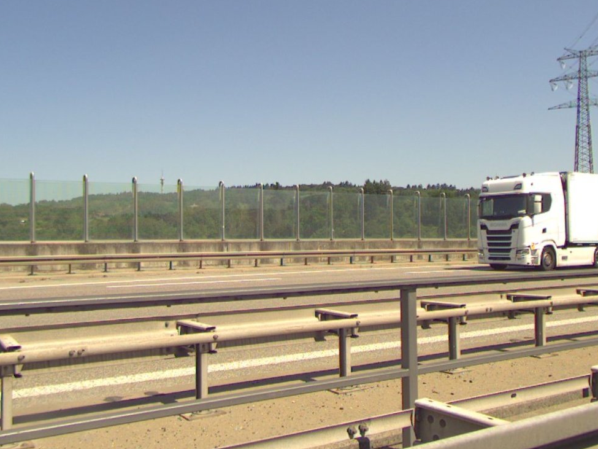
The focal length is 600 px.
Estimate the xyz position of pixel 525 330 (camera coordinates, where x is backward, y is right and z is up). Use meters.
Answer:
(-8.03, 2.88, -1.30)

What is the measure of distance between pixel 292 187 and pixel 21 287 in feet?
50.6

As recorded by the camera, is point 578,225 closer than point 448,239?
Yes

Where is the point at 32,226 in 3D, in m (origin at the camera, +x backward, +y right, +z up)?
(-21.61, -9.88, -0.09)

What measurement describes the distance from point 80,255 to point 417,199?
738 inches

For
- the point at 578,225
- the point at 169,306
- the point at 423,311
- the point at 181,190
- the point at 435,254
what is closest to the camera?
the point at 423,311

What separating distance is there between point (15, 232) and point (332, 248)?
13822 millimetres

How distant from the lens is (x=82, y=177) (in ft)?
74.5

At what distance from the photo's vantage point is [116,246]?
23319 mm

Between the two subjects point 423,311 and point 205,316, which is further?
point 205,316

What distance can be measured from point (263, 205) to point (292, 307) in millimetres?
16258

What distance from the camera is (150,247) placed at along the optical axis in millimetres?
24179

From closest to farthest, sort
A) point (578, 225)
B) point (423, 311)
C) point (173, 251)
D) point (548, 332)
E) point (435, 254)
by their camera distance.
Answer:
point (423, 311)
point (548, 332)
point (173, 251)
point (578, 225)
point (435, 254)

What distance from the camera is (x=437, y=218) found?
114ft

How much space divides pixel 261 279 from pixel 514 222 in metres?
13.5

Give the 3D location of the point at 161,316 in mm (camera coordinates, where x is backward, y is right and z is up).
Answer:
(-9859, -2283, -1453)

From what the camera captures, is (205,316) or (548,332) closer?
(548,332)

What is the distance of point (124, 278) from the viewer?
740 inches

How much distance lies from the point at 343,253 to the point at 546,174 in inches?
382

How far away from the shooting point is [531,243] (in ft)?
85.4

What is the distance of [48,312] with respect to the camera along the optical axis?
413 inches

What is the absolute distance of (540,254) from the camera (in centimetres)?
2573

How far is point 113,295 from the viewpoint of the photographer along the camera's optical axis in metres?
13.4
